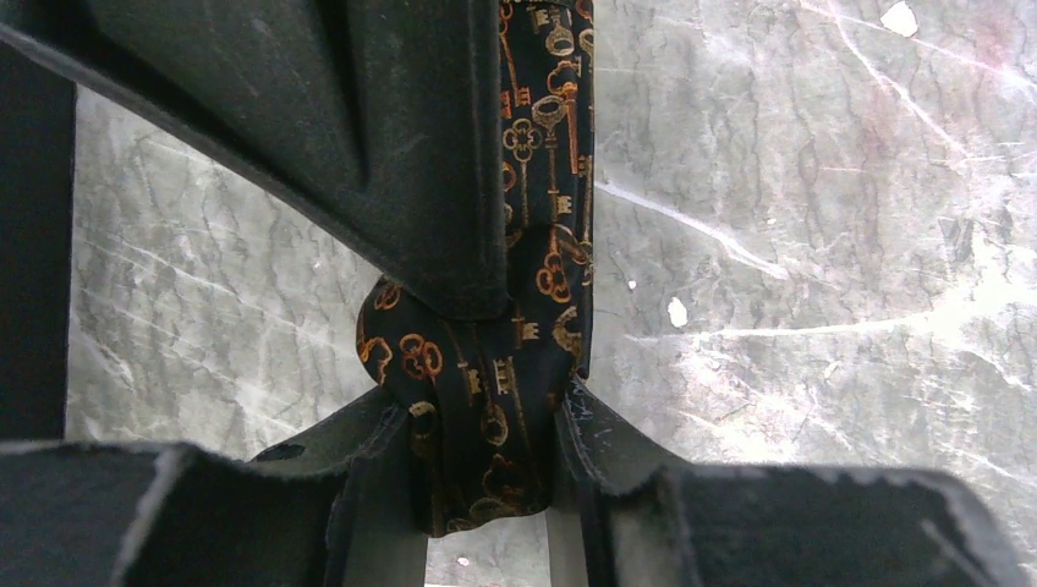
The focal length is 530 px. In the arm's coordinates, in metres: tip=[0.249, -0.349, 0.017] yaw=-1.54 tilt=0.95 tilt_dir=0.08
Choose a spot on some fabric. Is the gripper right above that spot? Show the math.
Fabric: pixel (539, 245)
Spot straight below the gripper: (495, 358)
Offset right in the image ≈ 0.013 m
Offset up in the image ≈ 0.027 m
Image right, in the arm's axes = (cos(yaw), sin(yaw)) = (cos(-1.54), sin(-1.54)) = (0.031, -1.000)
Image up, in the arm's axes = (-sin(yaw), cos(yaw)) = (1.000, 0.031)
Move = offset right * image right + offset up * image up = 0.013 * (0.031, -1.000) + 0.027 * (1.000, 0.031) = (0.027, -0.012) m
Target = tip + move = (0.249, -0.349) + (0.027, -0.012) = (0.276, -0.361) m
Length of the move = sqrt(0.027^2 + (-0.012)^2) = 0.030 m
Lined up (within 0.02 m)? 0.030 >= 0.02, so no
